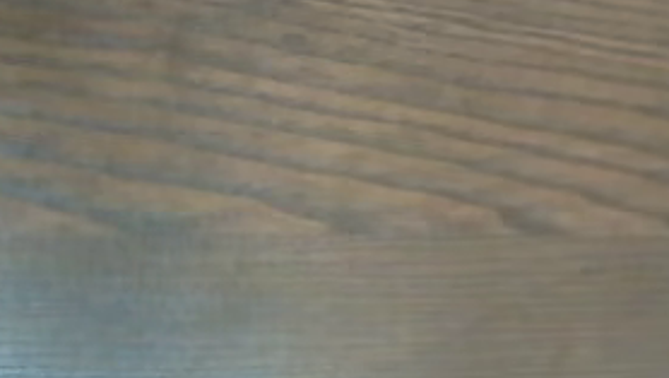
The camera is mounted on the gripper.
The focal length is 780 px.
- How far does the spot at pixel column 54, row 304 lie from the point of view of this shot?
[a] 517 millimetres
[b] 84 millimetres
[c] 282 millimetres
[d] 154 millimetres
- c
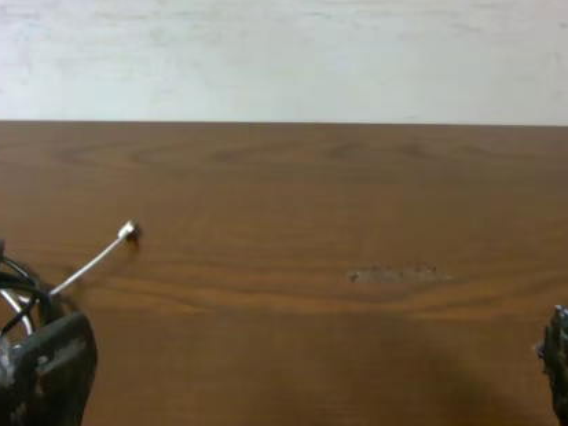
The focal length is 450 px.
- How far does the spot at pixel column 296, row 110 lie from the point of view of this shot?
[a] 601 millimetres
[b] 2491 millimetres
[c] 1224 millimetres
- a
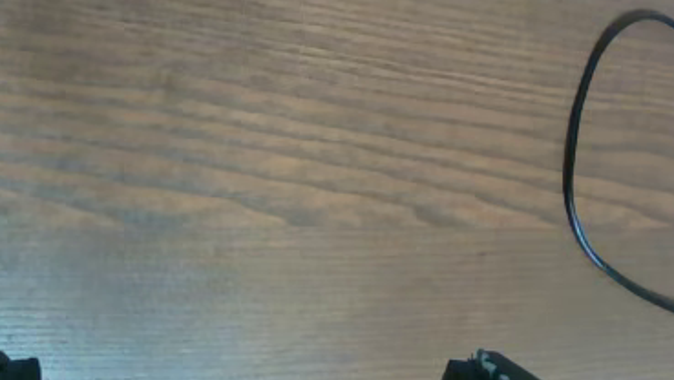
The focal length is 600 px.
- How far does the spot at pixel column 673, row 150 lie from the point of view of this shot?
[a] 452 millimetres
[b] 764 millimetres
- a
